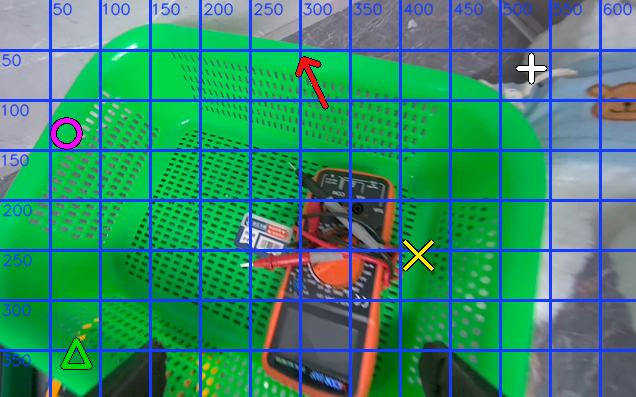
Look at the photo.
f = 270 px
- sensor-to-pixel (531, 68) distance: 29 cm.
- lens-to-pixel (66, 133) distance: 22 cm.
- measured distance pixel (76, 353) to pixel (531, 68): 46 cm.
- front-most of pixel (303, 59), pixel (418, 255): Pixel (303, 59).
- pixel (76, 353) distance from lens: 17 cm.
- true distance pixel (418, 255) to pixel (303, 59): 19 cm.
